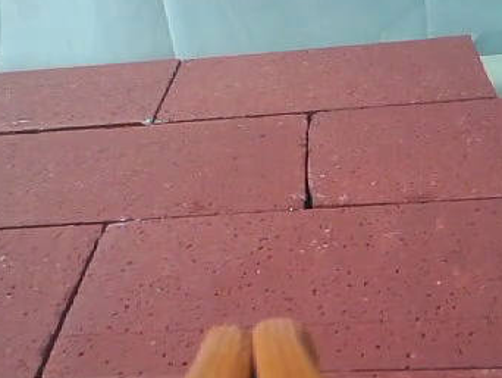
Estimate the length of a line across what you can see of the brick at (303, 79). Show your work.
Physical size ≈ 23.2 cm
Endpoints: (170, 90), (482, 66)
Apparent size = √((482 - 170)² + (90 - 66)²) = 313 px
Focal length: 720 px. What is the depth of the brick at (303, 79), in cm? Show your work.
Depth = focal length · physical size / apparent size = 720 · 23.2 / 313 = 53.4 cm
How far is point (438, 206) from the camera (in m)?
0.38
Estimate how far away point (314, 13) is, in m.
0.68
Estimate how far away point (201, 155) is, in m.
0.46
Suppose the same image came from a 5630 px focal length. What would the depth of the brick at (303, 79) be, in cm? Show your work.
Depth = focal length · physical size / apparent size = 5630 · 23.2 / 313 = 417.3 cm
